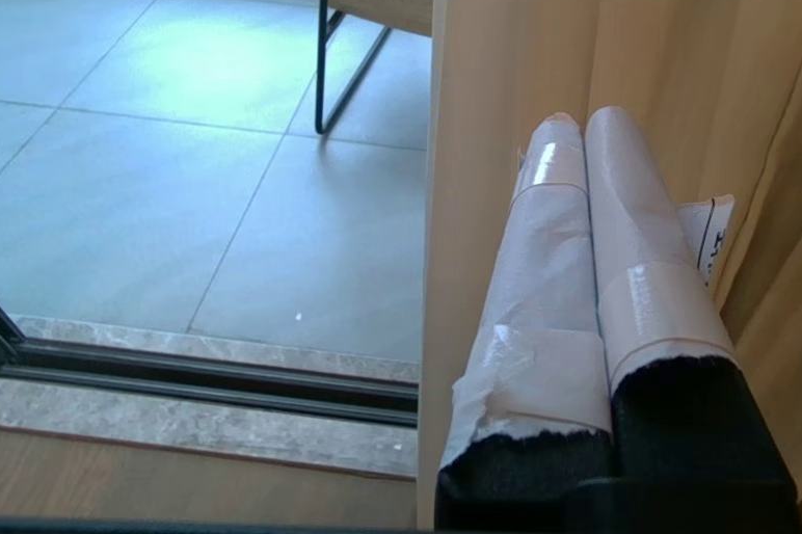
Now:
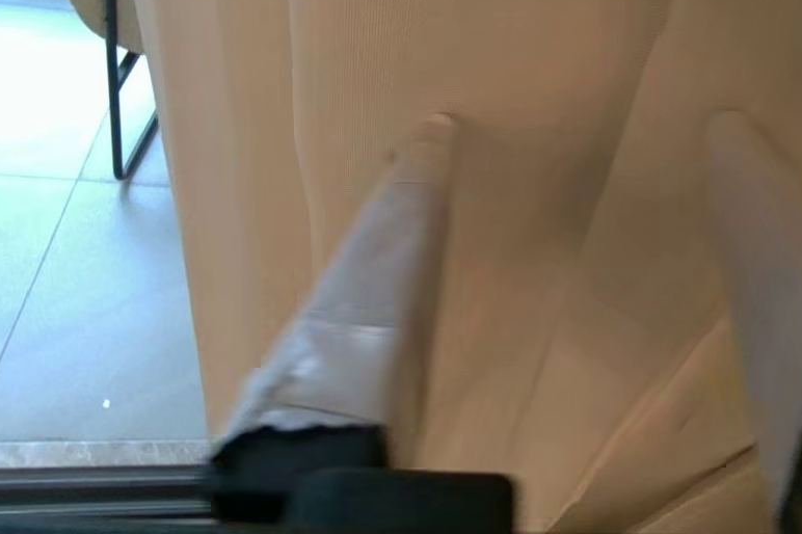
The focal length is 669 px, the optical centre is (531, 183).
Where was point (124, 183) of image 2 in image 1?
[322, 137]
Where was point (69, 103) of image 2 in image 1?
[281, 74]
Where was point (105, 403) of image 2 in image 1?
[298, 316]
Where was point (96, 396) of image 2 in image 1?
[290, 309]
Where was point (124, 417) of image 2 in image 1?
[312, 329]
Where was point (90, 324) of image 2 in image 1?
[289, 250]
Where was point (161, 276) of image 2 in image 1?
[350, 216]
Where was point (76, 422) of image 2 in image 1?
[273, 329]
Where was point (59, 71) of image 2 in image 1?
[275, 49]
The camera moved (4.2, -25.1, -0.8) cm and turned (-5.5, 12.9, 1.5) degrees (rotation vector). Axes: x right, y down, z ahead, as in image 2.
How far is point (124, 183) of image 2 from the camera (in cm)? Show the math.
In image 1: (322, 137)
Lens distortion: small
With the camera's turn undone = (322, 137) rotated by (5.5, -12.9, -1.5) degrees = (135, 71)
Disparity in y = 71 - 183 = -112 px
Pixels from centre = 71 - 183 = -112 px
Depth = (focal length · move down - pixels from centre · move ahead) / disparity = (669 · (-25.1) - (-112) · (-0.8)) / (-112) = (-16791.9 - 89.6) / (-112) = -16881.5 / (-112) = 150.7 cm
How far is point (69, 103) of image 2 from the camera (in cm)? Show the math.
In image 1: (281, 74)
Lens distortion: small
With the camera's turn undone = (281, 74) rotated by (5.5, -12.9, -1.5) degrees = (77, -2)
Disparity in y = -2 - 103 = -105 px
Pixels from centre = -2 - 183 = -185 px
Depth = (focal length · move down - pixels from centre · move ahead) / disparity = (669 · (-25.1) - (-185) · (-0.8)) / (-105) = (-16791.9 - 148) / (-105) = -16939.9 / (-105) = 161.3 cm
